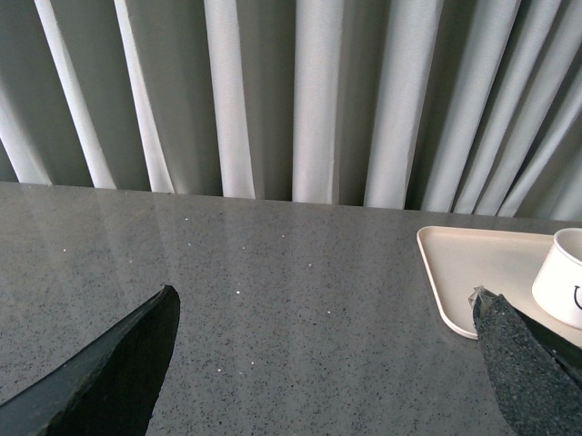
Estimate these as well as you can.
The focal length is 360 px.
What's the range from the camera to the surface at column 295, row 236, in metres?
approximately 0.571 m
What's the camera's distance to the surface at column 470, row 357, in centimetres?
approximately 38.0 cm
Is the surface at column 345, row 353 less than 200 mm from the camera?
no
